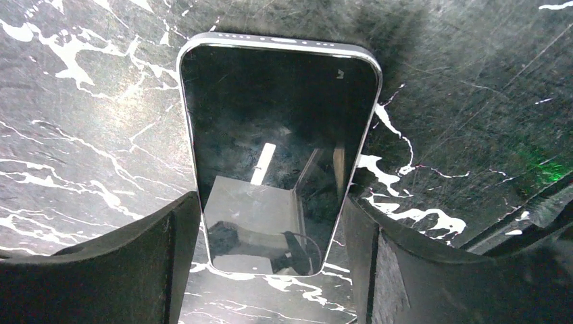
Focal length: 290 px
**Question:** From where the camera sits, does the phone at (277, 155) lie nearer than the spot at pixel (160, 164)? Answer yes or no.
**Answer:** Yes.

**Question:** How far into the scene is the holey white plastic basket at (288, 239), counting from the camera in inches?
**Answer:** Not in the image.

